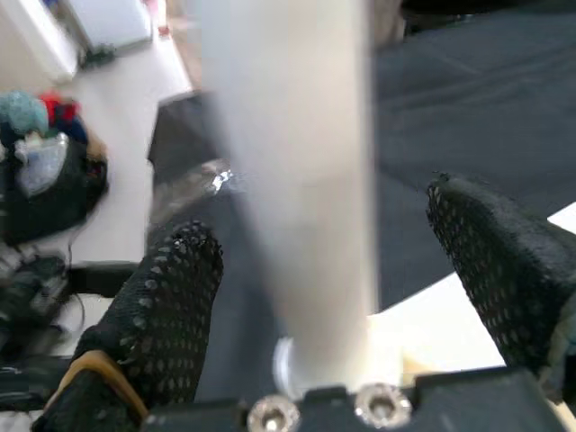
point (531, 140) distance to camera (millimeters):
404
measured distance point (508, 208) to point (463, 184) (millimeters):
16
point (401, 155) minus point (472, 298) depth (millimeters):
318
